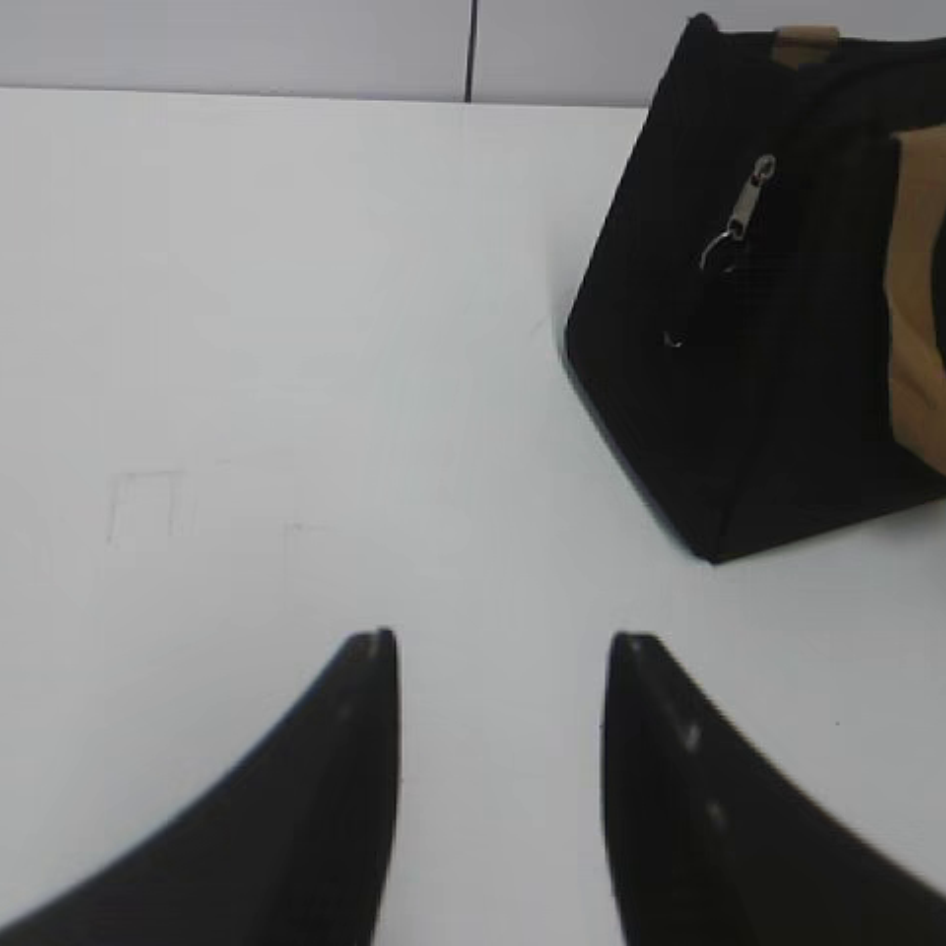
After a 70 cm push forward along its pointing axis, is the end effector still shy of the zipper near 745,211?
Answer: No.
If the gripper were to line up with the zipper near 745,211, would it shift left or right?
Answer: Right.
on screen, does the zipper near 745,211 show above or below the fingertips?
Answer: Above.
